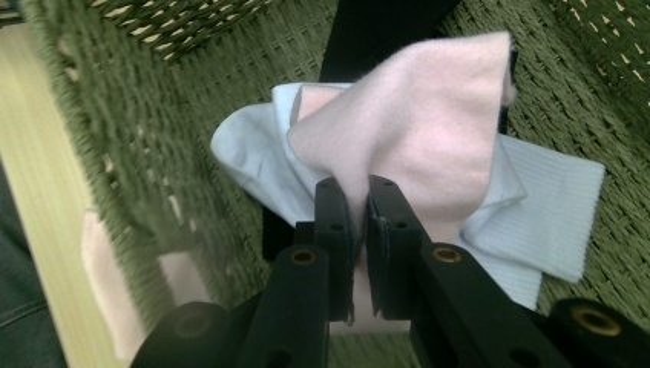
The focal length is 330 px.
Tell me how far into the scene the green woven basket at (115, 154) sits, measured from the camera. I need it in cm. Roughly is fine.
around 14 cm

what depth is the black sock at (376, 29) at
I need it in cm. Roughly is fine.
around 22 cm

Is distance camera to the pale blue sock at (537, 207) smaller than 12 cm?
no

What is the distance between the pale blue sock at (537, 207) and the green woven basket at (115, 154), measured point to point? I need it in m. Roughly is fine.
around 0.21 m

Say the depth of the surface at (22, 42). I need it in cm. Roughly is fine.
around 29 cm

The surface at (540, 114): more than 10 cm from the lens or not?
yes

